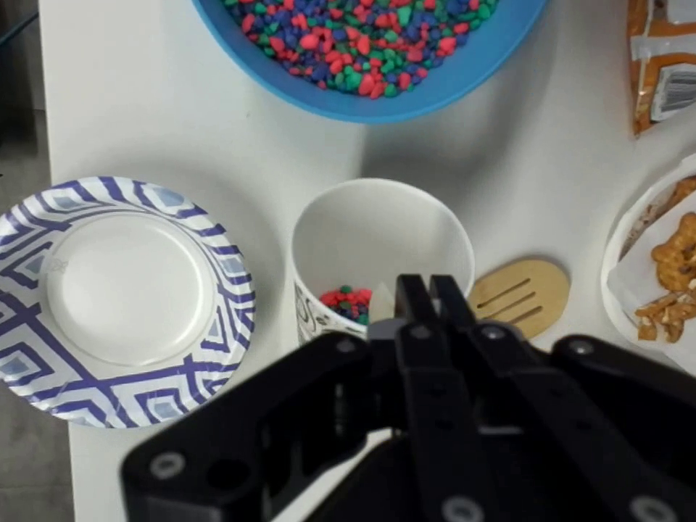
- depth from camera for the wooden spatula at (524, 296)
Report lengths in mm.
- Around 386 millimetres.
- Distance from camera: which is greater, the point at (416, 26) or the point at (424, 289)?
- The point at (416, 26).
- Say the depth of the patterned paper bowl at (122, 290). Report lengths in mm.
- Around 320 millimetres.
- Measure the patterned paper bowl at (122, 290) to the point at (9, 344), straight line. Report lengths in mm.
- Around 65 millimetres.
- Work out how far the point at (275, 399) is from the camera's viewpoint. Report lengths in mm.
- Around 100 millimetres.
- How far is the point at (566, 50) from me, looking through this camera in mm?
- Around 338 millimetres.
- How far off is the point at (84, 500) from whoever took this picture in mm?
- Around 367 millimetres.
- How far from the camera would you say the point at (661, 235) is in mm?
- Around 381 millimetres.
